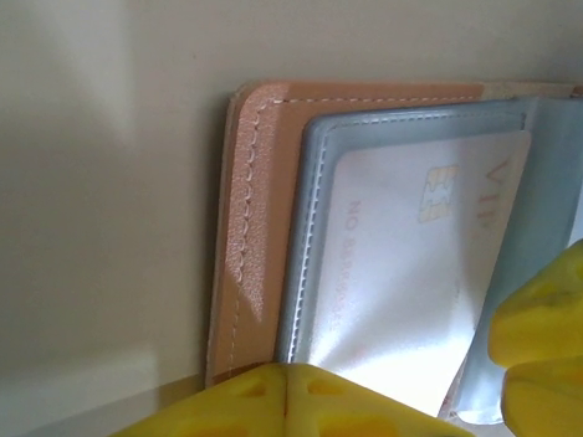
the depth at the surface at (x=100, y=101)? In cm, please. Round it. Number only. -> 6
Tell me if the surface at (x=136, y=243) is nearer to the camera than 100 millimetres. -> Yes.
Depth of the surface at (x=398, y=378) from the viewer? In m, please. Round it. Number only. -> 0.12
